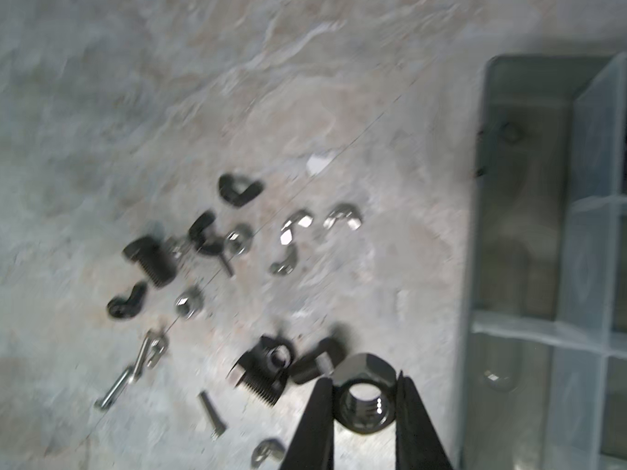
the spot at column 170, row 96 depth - 293 mm.
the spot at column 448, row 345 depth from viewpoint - 212 mm.
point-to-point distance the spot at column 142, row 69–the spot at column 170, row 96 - 41 mm.
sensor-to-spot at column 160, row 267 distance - 279 mm.
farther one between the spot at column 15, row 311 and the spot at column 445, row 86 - The spot at column 15, row 311.
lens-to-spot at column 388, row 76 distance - 234 mm.
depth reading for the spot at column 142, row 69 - 304 mm.
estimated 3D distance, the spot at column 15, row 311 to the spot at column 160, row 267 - 164 mm.
